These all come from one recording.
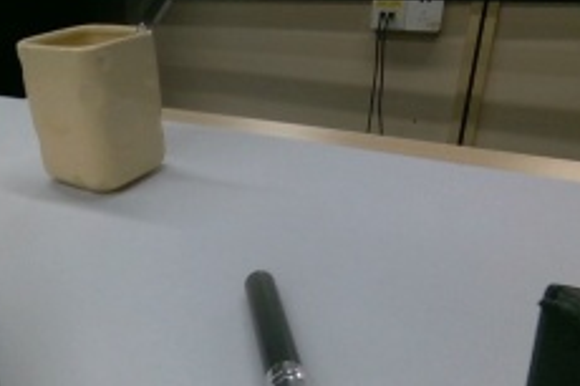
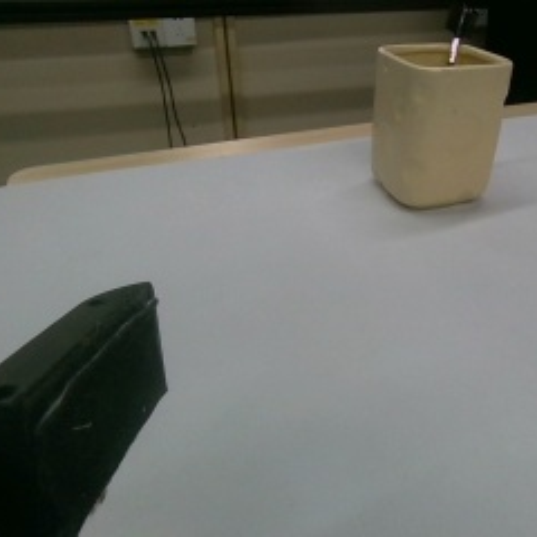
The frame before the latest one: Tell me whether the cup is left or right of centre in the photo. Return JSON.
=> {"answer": "left"}
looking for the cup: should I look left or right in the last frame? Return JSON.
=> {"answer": "right"}
